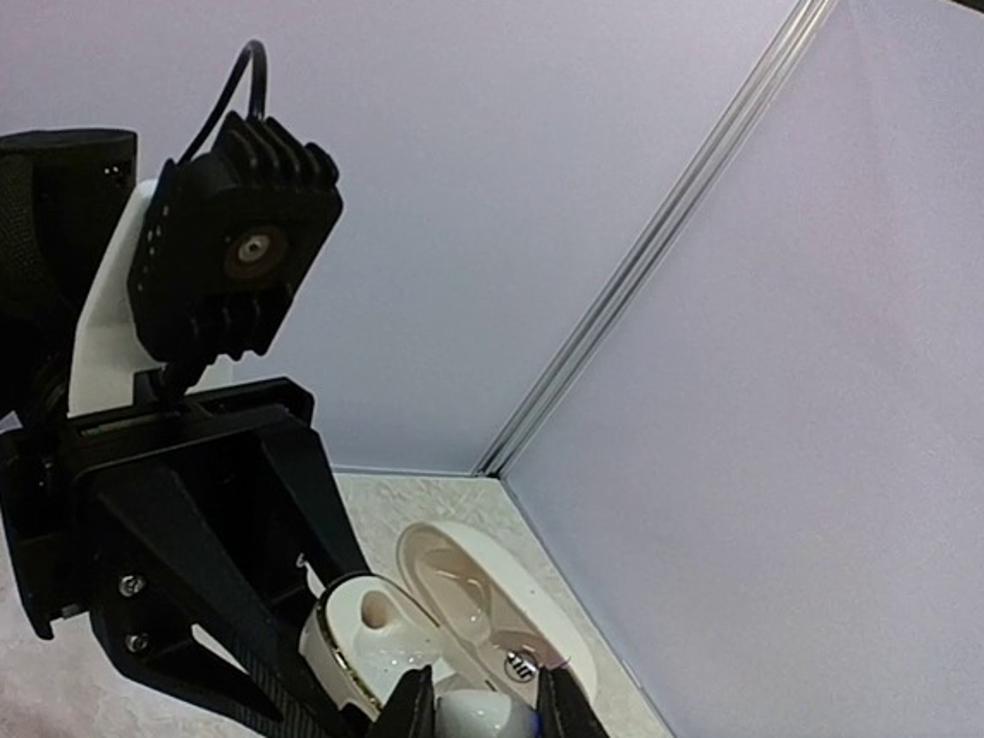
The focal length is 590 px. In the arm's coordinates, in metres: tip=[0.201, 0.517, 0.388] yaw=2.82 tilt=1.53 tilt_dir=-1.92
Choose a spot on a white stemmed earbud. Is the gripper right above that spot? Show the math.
White stemmed earbud: pixel (484, 730)
Where the gripper would land: (484, 694)
Gap right in the picture ≈ 0.001 m
Gap up in the picture ≈ -0.007 m
Picture right, in the arm's axes = (cos(yaw), sin(yaw)) = (cos(2.82), sin(2.82)) = (-0.949, 0.316)
Picture up, in the arm's axes = (-sin(yaw), cos(yaw)) = (-0.316, -0.949)
Move = gap right × picture right + gap up × picture up = 0.001 × (-0.949, 0.316) + (-0.007) × (-0.316, -0.949) = (0.001, 0.007) m
Goal = tip + move = (0.201, 0.517) + (0.001, 0.007) = (0.202, 0.524) m
Distance to move = √(0.001² + 0.007²) = 0.007 m
Lined up (within 0.02 m)? 0.007 < 0.02, so yes
